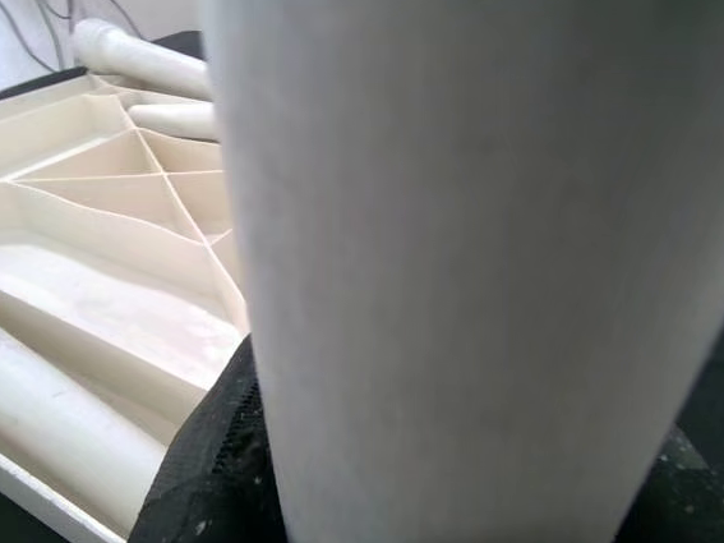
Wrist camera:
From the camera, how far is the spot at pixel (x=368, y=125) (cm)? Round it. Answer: 4 cm
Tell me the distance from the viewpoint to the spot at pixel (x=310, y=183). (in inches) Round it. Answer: 2 in
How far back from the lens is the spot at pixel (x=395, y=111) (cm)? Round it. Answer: 4 cm
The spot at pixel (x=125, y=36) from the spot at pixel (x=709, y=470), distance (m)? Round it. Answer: 0.54 m
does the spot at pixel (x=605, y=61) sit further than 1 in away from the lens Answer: yes
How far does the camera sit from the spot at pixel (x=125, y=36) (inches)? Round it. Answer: 19 in
